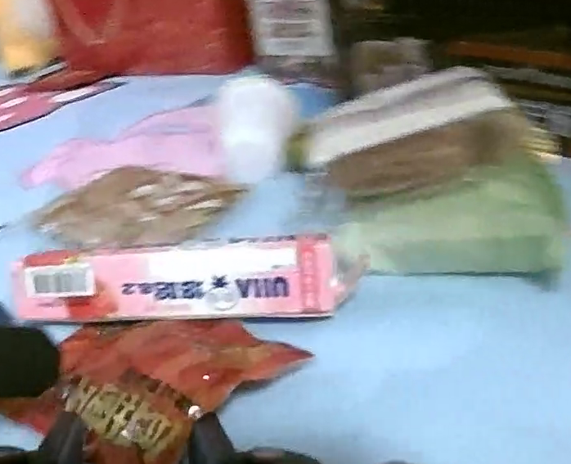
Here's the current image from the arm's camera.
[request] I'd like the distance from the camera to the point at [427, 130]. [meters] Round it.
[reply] ~0.22 meters
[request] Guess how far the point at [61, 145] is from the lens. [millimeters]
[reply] ~392 millimeters
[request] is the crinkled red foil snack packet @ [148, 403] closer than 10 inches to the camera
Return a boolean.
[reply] True
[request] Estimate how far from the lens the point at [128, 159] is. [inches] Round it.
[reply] ~14 inches
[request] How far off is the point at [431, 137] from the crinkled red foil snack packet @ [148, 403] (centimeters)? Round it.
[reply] ~14 centimeters
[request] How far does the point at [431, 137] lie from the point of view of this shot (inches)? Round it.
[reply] ~9 inches
